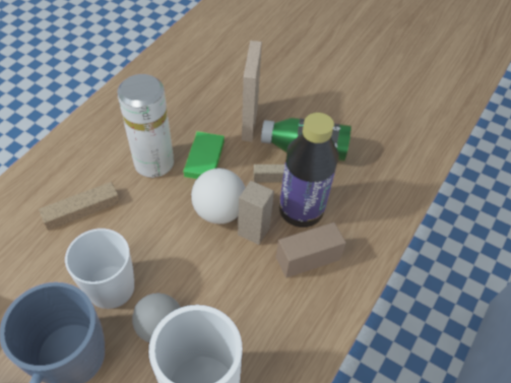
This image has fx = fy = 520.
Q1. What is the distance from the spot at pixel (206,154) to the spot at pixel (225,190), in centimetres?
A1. 11.2cm.

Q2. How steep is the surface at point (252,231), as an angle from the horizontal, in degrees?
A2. 90 degrees.

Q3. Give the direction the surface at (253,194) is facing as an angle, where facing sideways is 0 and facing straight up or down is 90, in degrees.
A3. 90 degrees.

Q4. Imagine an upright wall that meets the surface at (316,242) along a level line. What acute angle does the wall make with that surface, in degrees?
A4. 90 degrees.

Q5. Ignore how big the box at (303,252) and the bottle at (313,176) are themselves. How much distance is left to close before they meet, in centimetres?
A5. 2.6cm.

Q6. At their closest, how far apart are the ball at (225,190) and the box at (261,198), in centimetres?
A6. 0.4cm.

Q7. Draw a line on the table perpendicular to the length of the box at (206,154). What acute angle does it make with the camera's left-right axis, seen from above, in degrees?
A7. 7 degrees.

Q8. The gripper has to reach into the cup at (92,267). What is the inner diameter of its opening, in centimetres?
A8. 6.3cm.

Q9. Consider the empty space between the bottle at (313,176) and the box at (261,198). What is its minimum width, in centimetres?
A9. 2.3cm.

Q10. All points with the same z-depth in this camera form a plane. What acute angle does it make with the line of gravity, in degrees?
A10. 53 degrees.

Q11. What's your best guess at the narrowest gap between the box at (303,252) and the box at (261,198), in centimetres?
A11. 2.6cm.

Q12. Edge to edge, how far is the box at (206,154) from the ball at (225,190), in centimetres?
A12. 2.0cm.

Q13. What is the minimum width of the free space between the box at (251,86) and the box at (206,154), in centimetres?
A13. 2.4cm.

